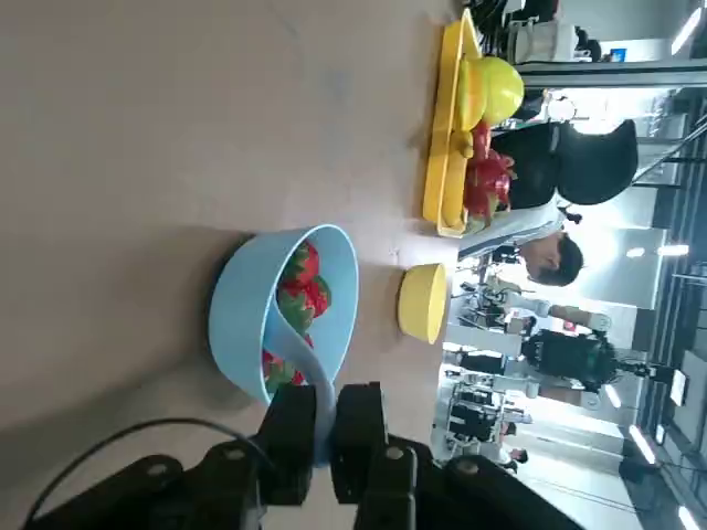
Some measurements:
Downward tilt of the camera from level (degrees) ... 23 deg
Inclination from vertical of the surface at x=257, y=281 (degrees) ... 13 deg
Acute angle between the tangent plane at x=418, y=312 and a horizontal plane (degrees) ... 76 deg
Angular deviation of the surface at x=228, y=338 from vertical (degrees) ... 12 deg
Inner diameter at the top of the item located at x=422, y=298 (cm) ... 11.1 centimetres
